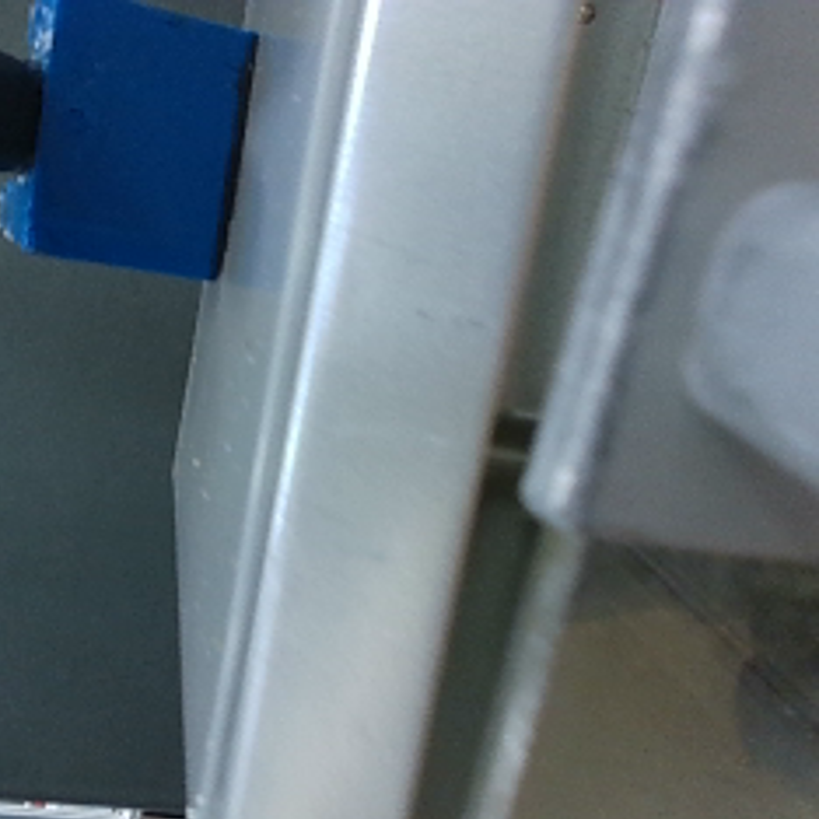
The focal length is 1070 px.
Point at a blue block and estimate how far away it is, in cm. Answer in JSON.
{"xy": [127, 183], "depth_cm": 20.8}
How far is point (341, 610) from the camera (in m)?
0.129
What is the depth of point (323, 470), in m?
0.127
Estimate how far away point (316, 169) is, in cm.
12.8
